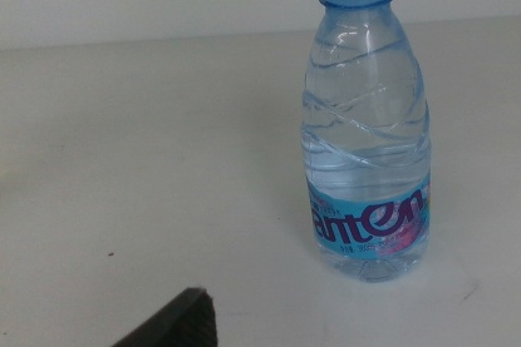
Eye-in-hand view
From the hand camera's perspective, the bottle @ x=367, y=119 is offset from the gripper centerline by 0.5 centimetres up.
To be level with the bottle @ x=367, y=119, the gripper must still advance 15.0 centimetres.
